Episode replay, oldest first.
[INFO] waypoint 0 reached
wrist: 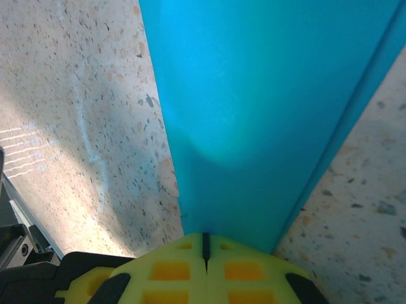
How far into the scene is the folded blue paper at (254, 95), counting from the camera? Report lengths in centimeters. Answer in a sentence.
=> The camera depth at the folded blue paper at (254, 95) is 6.1cm.
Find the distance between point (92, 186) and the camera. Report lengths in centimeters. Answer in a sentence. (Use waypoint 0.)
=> Point (92, 186) lies at roughly 16.6cm from the camera.
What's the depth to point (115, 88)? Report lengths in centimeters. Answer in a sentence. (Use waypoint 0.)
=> The camera depth at point (115, 88) is 10.6cm.
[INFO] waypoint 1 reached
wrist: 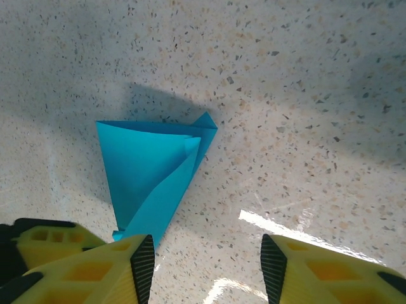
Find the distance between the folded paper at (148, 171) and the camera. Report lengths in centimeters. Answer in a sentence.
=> The folded paper at (148, 171) lies at roughly 16.0cm from the camera.
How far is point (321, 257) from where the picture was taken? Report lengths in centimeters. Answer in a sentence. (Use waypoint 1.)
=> Along the camera's viewing axis, point (321, 257) is 7.0cm out.
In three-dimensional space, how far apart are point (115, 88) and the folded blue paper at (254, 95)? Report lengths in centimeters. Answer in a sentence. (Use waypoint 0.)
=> The direct distance between point (115, 88) and the folded blue paper at (254, 95) works out to 6.9cm.
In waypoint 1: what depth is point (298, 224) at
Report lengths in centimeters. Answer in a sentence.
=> Point (298, 224) is at a depth of 14.0cm.
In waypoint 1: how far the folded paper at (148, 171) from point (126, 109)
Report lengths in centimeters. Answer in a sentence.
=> The distance separating the folded paper at (148, 171) and point (126, 109) is roughly 6.5cm.
